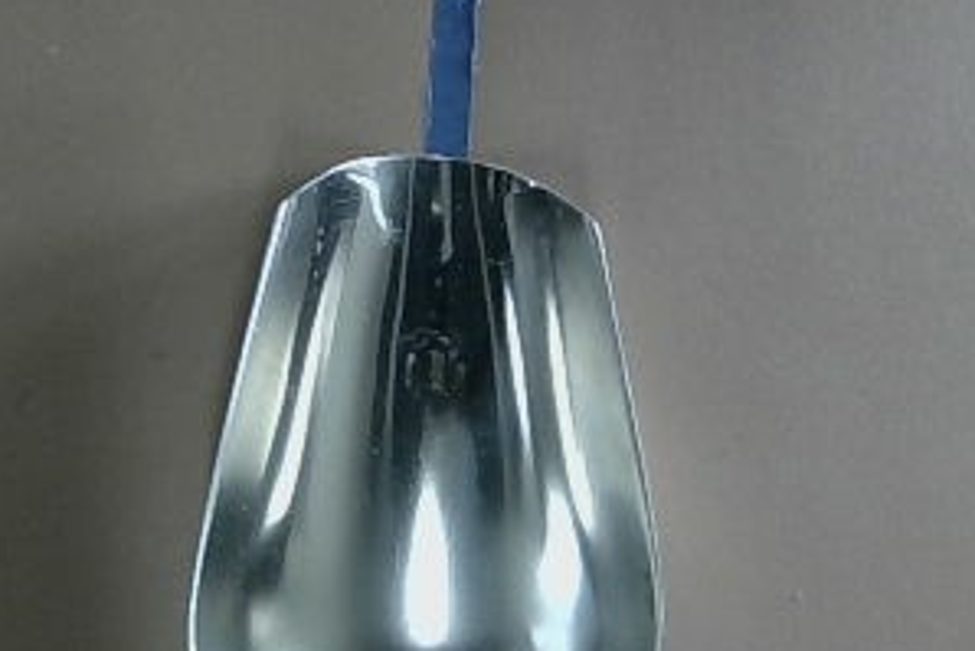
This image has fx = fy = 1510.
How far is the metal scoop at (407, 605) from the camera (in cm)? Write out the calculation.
True span ≈ 9.8 cm
Edges: (196, 569), (654, 647)
Span in the image = √((654 - 196)² + (647 - 569)²) = 465 px
Depth = focal length × true span / span in the image = 1510 × 9.8 / 465 = 31.8 cm
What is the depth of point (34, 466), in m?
0.35
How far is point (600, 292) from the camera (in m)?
0.34
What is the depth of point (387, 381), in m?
0.33
